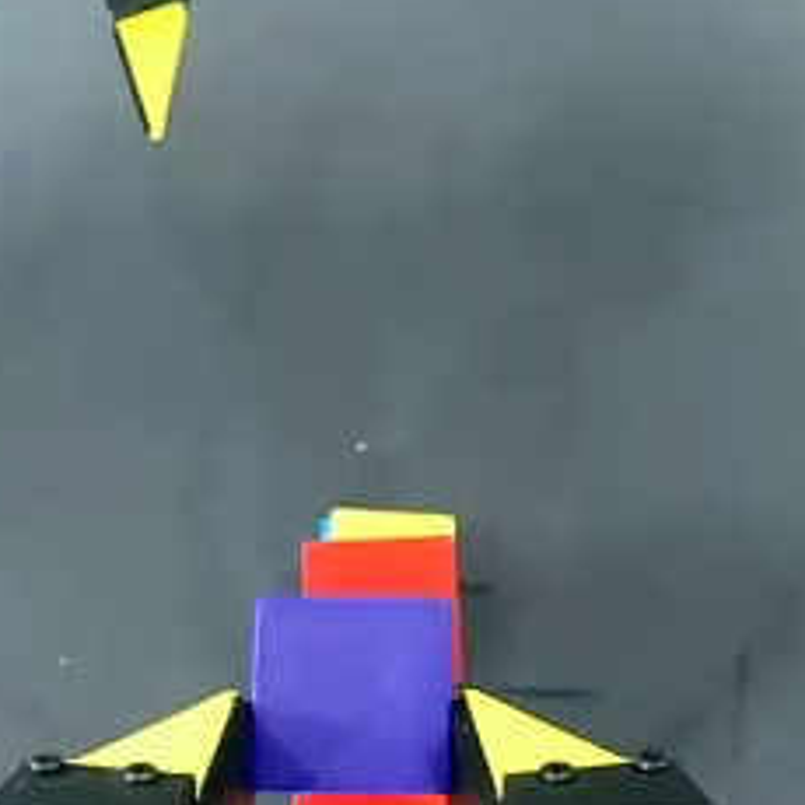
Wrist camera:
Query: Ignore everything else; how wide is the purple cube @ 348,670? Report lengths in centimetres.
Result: about 3.0cm
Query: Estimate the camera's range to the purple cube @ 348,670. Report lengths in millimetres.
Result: about 108mm
